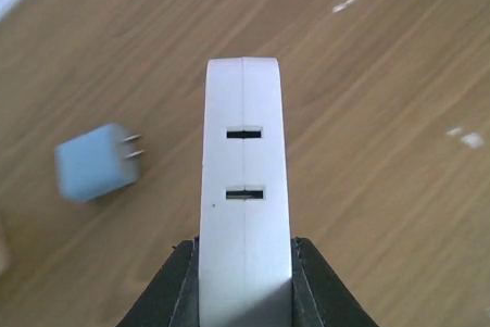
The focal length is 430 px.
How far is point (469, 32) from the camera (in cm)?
26.7
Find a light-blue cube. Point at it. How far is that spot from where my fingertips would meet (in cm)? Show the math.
Where the fingertips would meet: pixel (247, 266), depth: about 9.5 cm
Light-blue cube: pixel (97, 162), depth: about 28.1 cm
Ahead = object depth - fingertip depth = 28.1 - 9.5 = 18.6 cm
Right of the fingertips: about -9.8 cm
Down from the fingertips: about -0.2 cm
Distance = sqrt(ahead^2 + right^2 + down^2) = sqrt(18.6^2 + (-9.8)^2 + (-0.2)^2) = 21.0 cm
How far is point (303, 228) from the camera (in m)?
0.25
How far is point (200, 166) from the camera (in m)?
0.29
